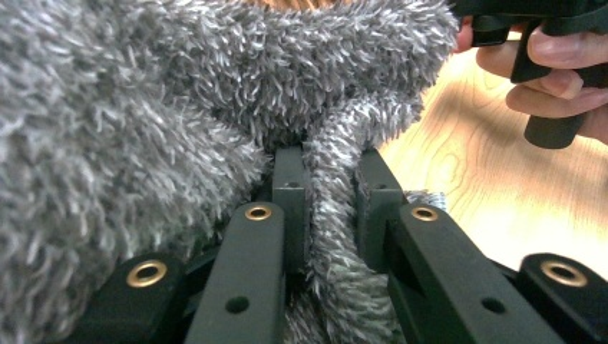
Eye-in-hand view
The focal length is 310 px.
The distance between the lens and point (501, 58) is 6.6 inches.
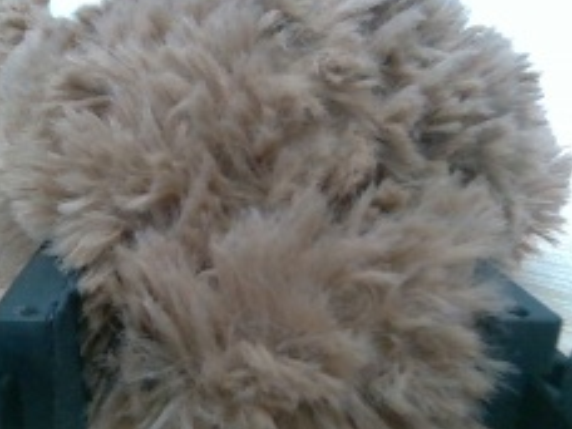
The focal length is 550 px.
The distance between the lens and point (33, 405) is 2.4 inches.
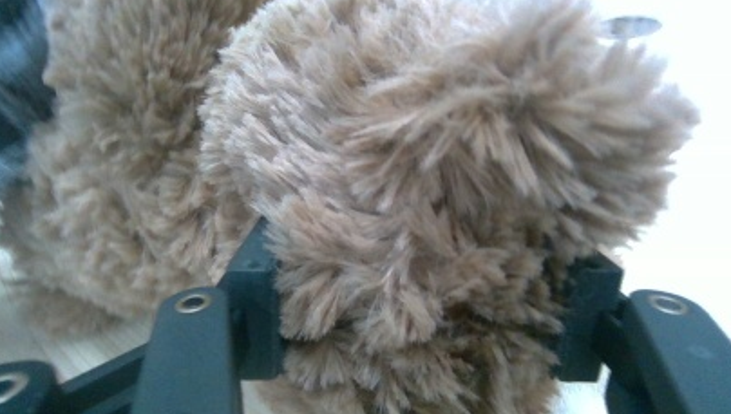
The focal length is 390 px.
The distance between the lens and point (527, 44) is 2.7 inches.
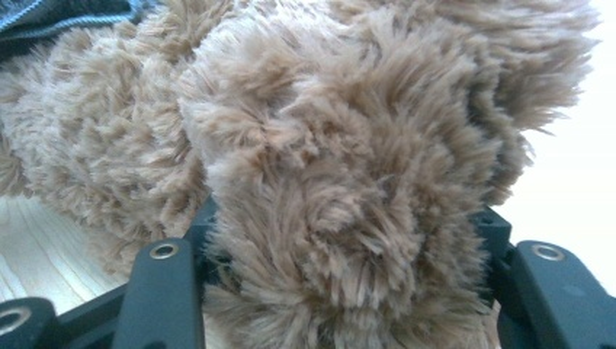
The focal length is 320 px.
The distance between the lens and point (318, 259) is 2.7 inches.
